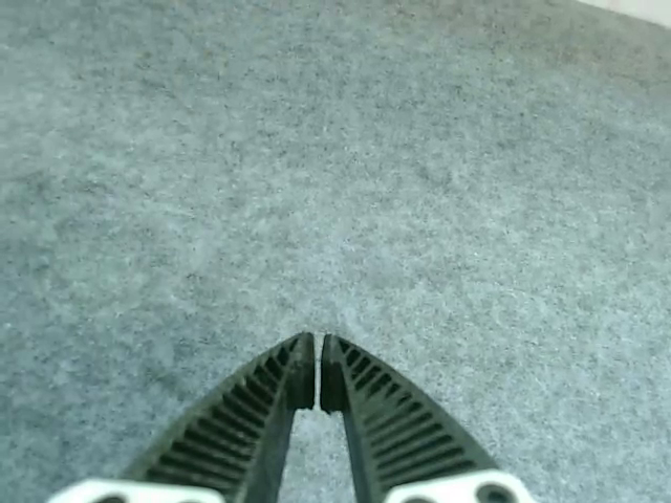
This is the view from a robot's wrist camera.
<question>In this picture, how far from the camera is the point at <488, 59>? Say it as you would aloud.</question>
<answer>thirty-three centimetres</answer>
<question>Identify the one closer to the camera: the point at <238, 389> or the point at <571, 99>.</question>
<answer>the point at <238, 389></answer>
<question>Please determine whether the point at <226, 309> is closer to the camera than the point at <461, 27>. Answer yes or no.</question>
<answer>yes</answer>
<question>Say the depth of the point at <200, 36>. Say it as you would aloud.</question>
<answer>twenty-eight centimetres</answer>
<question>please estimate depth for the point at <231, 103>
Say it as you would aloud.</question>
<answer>twenty-five centimetres</answer>
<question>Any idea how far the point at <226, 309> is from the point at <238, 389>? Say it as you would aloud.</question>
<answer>nine centimetres</answer>
